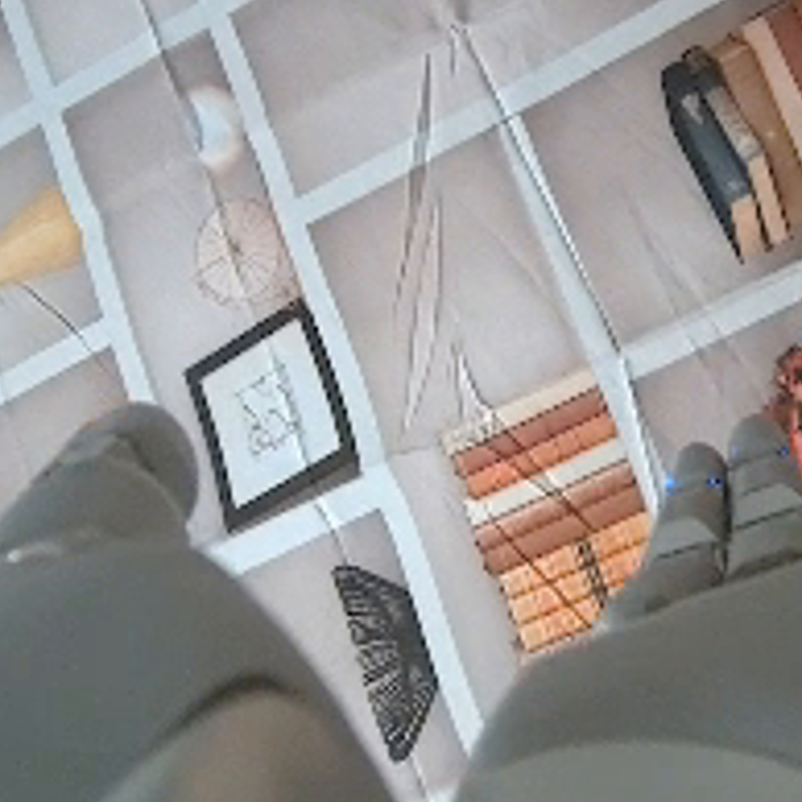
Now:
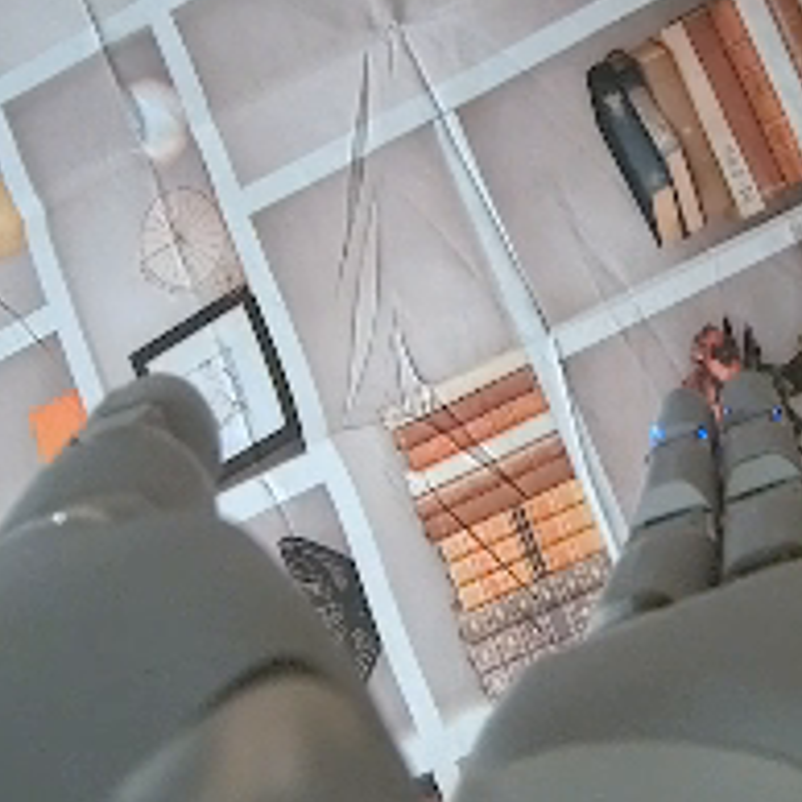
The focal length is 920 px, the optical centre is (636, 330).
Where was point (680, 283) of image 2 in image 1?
[760, 299]
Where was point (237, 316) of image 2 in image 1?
[292, 332]
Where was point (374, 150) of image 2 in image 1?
[434, 157]
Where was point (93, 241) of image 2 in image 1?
[148, 253]
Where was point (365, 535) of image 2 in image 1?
[423, 566]
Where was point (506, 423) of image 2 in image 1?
[572, 449]
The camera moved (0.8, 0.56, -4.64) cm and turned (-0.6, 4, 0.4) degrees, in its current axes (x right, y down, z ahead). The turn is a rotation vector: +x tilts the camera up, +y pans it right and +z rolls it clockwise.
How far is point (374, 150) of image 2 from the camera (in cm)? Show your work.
Match in image 1: (434, 157)
Lens distortion: small, but non-square pixels can throw off triangulation
Depth by eye: about 61.5 cm
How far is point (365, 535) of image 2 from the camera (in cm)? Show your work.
Match in image 1: (423, 566)
Lens distortion: small, but non-square pixels can throw off triangulation
Depth by eye: about 59.5 cm
